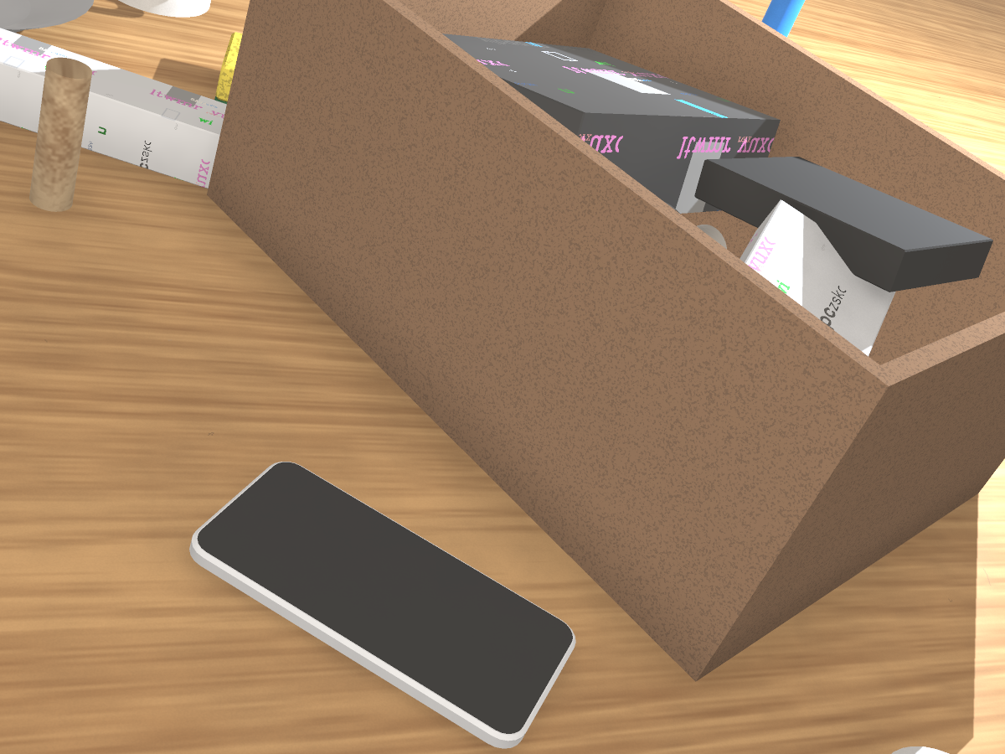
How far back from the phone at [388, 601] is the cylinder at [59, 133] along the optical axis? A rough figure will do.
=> 13 cm
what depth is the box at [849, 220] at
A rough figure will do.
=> 61 cm
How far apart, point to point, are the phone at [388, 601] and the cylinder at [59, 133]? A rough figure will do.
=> 31 cm
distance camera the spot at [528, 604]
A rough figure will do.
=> 52 cm
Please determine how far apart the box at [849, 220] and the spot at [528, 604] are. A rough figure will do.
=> 26 cm
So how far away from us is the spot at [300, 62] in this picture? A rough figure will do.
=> 63 cm
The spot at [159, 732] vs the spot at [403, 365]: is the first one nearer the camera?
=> yep
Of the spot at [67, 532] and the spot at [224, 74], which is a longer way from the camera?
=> the spot at [224, 74]
